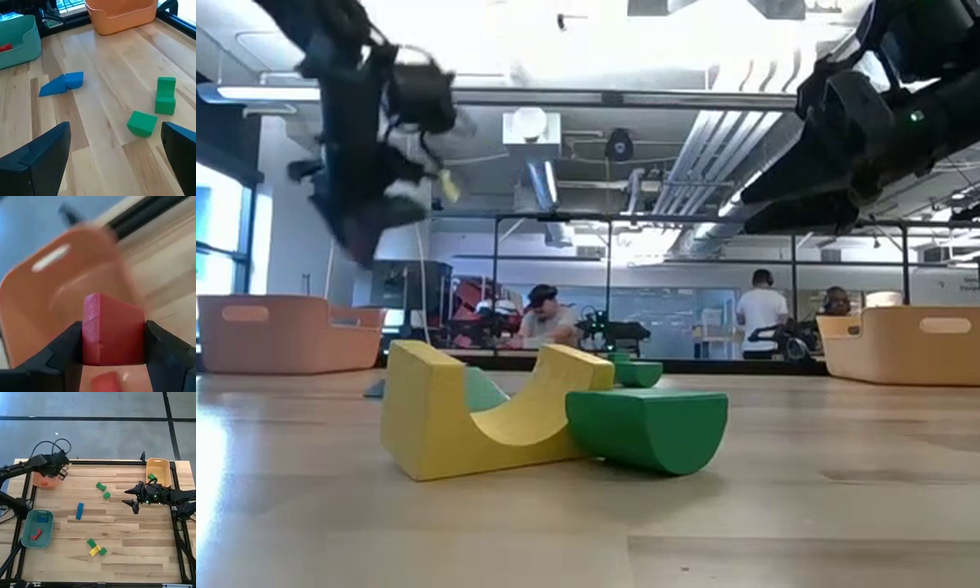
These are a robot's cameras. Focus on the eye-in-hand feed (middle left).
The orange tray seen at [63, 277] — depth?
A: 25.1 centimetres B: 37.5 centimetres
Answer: A
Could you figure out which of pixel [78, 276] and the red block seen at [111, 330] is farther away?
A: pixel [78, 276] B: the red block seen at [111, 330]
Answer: A
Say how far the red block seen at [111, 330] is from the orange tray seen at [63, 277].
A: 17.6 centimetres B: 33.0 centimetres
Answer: A
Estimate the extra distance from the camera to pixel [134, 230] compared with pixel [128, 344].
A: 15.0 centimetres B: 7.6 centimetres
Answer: A
